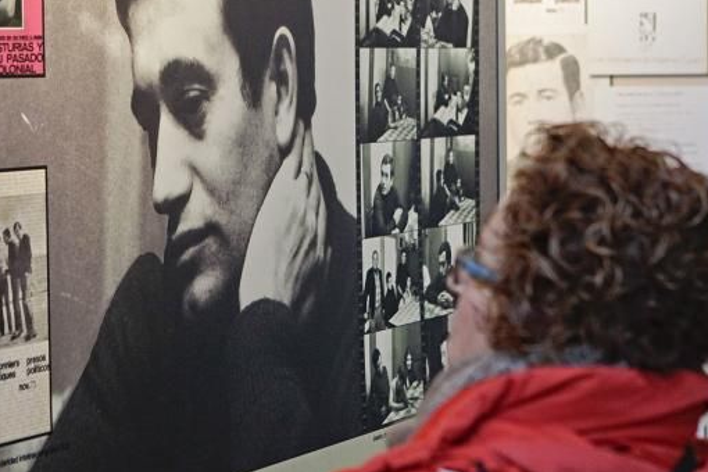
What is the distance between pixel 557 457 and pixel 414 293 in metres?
2.22

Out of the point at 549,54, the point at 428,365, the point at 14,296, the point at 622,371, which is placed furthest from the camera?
the point at 549,54

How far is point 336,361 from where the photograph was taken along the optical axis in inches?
146

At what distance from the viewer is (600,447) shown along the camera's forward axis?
1.80 metres

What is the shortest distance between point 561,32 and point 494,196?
860 mm

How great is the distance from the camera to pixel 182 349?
10.5 feet

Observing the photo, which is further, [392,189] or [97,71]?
[392,189]

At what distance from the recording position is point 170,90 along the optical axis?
124 inches

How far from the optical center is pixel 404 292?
12.9ft

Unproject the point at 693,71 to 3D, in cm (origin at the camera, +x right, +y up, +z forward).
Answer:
(108, 53, 515)

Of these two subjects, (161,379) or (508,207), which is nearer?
(508,207)

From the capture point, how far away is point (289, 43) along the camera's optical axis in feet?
11.4

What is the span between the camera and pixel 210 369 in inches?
129

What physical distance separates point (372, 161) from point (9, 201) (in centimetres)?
120

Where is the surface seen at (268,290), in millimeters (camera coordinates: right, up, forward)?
(-184, -118, 3447)

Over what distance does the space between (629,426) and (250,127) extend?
1.68 meters

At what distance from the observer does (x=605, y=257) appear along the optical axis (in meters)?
1.83

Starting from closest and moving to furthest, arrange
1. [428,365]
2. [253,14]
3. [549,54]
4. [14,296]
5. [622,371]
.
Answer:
1. [622,371]
2. [14,296]
3. [253,14]
4. [428,365]
5. [549,54]

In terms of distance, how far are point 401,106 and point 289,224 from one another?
1.74 feet

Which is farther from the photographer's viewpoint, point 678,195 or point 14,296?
point 14,296

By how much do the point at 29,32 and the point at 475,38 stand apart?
1.61 meters

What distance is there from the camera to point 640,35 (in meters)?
5.04

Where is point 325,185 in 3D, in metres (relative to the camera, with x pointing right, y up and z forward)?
(-0.06, 0.11, 3.61)
